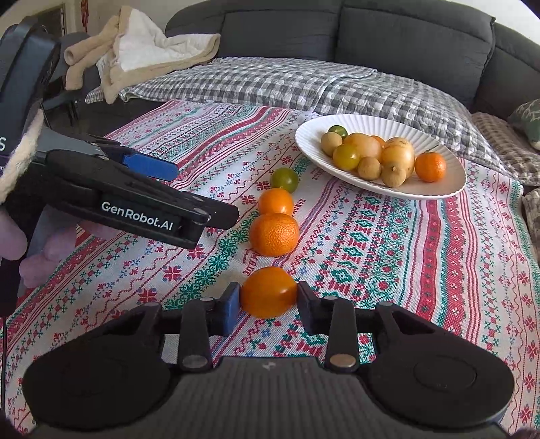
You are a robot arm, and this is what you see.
Width-wise, the orange at (x=274, y=233) comes in at 3.7 cm.
When the white ribbed plate at (x=308, y=134) and the orange at (x=274, y=233) are compared by distance to the camera, the closer is the orange.
In this image, the depth of the patterned cloth at (x=456, y=261) is roughly 18.1 cm.
